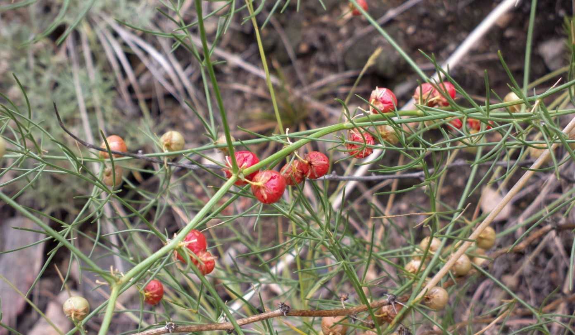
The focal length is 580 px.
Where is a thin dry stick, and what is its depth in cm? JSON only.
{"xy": [195, 168], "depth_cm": 12.4}
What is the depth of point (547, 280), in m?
0.18
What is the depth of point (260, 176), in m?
0.10
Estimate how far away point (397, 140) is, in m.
0.11
